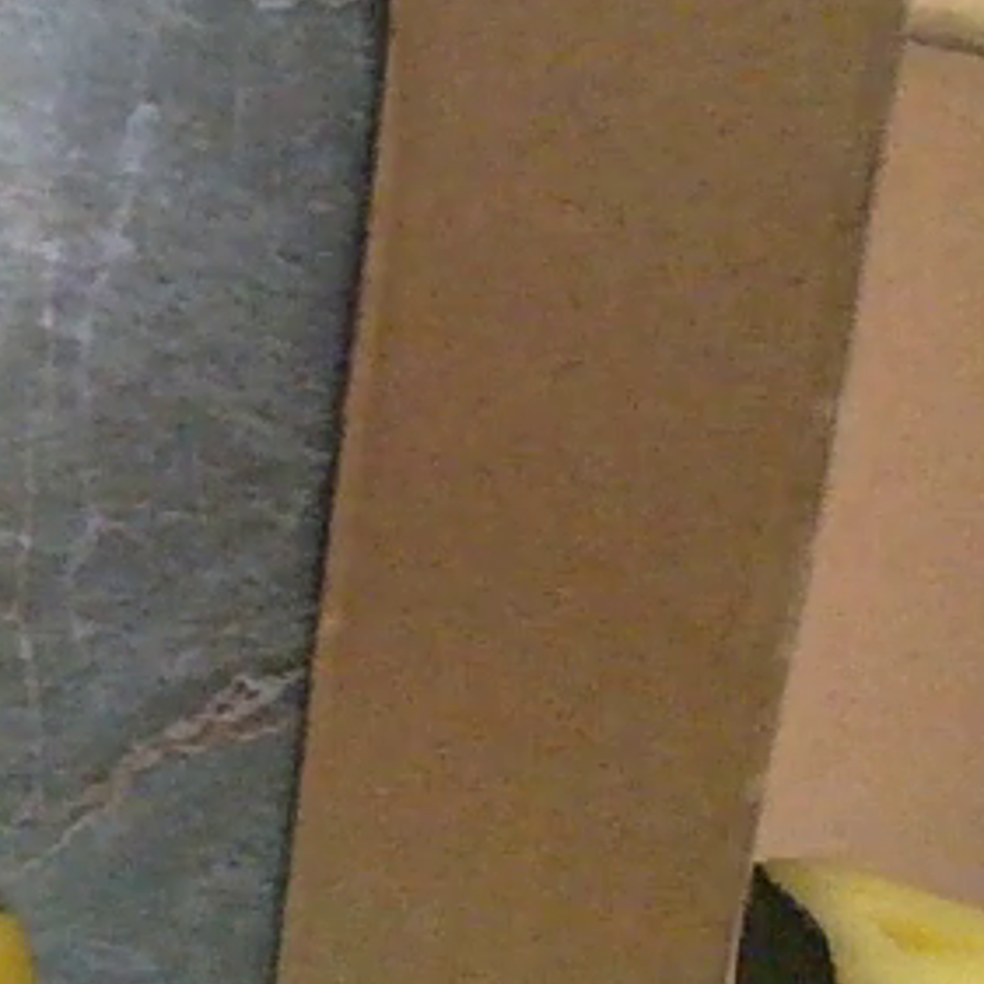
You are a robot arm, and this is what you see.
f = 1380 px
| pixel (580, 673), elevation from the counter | 27 mm |
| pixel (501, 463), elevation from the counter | 19 mm |
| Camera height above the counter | 76 mm |
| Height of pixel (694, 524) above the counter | 33 mm |
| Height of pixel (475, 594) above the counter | 18 mm |
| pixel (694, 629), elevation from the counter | 34 mm |
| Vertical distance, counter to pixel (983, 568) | 0 mm |
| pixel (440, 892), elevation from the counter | 18 mm |
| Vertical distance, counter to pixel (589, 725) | 28 mm |
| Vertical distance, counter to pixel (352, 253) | 0 mm |
